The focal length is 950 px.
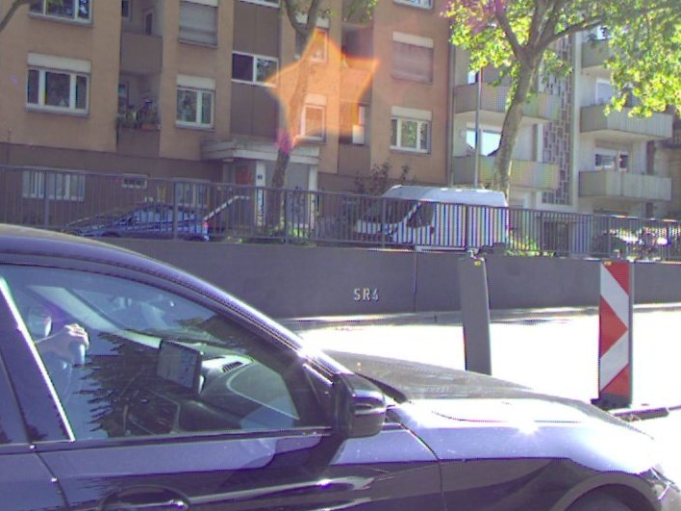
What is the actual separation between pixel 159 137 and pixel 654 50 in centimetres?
1739

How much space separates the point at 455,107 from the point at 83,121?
16618 mm

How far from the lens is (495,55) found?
34899 millimetres

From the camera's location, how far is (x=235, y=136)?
1187 inches

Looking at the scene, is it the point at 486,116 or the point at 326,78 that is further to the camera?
the point at 486,116

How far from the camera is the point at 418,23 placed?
3813 centimetres

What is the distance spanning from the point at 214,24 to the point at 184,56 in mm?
1700

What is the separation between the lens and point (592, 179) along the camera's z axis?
143 ft

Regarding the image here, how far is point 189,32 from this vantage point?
1233 inches

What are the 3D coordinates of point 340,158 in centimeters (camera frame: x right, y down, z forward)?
(-8, -348, 3563)

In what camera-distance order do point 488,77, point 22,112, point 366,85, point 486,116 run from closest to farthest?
point 22,112, point 488,77, point 366,85, point 486,116

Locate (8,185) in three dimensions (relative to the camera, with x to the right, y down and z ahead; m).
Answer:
(-9.96, -2.01, 27.22)

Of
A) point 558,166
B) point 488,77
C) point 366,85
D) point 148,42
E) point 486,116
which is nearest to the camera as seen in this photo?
point 148,42

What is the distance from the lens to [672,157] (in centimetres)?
4808

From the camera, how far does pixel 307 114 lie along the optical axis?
34993mm

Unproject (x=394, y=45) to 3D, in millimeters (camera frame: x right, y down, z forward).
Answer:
(1969, -7836, 37414)

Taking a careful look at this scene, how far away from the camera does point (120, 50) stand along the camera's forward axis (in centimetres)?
2958

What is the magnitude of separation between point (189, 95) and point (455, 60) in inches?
464

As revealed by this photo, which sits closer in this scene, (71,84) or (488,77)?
(71,84)

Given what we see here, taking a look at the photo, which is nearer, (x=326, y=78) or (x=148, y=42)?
(x=148, y=42)

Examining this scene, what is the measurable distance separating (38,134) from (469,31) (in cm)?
1580

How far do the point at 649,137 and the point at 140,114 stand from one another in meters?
27.4

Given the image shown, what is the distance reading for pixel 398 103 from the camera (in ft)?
123
